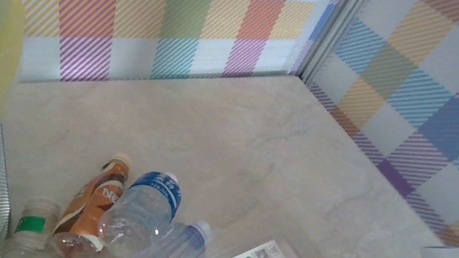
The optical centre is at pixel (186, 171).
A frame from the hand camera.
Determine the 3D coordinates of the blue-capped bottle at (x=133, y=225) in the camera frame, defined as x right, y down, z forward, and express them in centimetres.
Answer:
(-5.5, 5.7, 35.0)
